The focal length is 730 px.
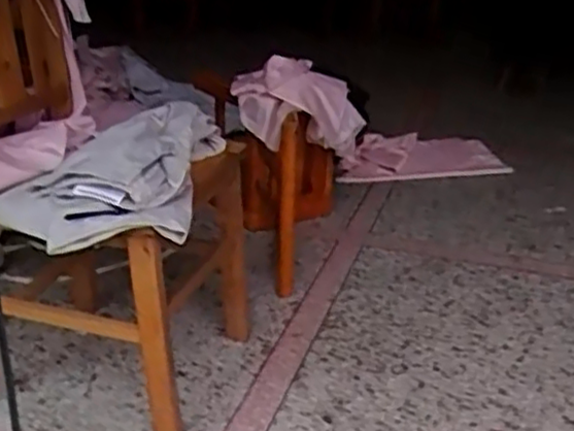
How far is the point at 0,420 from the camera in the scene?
1227 millimetres

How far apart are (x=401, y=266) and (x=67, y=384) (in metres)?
0.778

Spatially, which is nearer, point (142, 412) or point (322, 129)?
point (142, 412)

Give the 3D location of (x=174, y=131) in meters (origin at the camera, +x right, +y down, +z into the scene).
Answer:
(-0.185, -0.138, 1.199)

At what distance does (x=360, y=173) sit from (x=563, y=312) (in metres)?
0.797

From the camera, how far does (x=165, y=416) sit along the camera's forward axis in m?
1.199

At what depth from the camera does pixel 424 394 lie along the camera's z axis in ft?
4.307

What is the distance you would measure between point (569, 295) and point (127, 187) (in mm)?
1042

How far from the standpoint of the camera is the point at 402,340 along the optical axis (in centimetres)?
144.4

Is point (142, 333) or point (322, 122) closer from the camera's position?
point (142, 333)

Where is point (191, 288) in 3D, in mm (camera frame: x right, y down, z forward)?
(-196, 148, 1488)

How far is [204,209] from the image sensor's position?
137.9cm

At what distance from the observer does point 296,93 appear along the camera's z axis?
1.732 meters

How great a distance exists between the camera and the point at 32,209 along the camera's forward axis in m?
1.056

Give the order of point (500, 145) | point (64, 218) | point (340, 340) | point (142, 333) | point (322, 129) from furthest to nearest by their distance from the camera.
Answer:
point (500, 145)
point (322, 129)
point (340, 340)
point (142, 333)
point (64, 218)

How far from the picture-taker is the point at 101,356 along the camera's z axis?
1387 millimetres

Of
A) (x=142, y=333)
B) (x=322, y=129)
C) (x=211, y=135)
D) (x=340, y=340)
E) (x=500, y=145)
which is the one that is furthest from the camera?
(x=500, y=145)

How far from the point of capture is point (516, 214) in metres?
1.851

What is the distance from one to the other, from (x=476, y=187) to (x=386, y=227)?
297mm

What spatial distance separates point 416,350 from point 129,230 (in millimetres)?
665

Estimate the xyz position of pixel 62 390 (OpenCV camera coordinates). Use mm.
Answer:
(-403, 313, 1309)

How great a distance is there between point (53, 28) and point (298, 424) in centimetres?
81.0

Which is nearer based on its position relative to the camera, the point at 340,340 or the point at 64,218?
the point at 64,218
